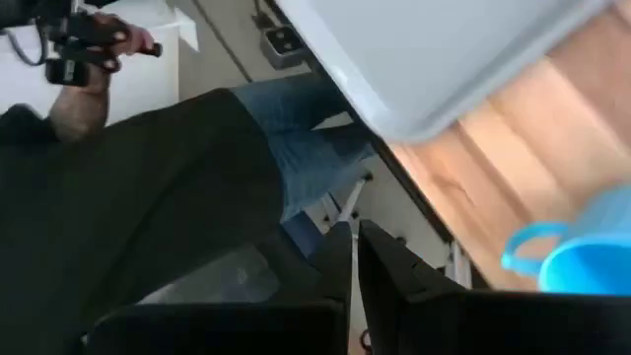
how much sideways and how much vertical for the gripper to target the mug
No need to be exact.
Answer: right: 204 millimetres, down: 102 millimetres
Approach-axis distance from fingertips to the mug, please. No need to be exact.
Answer: about 119 millimetres
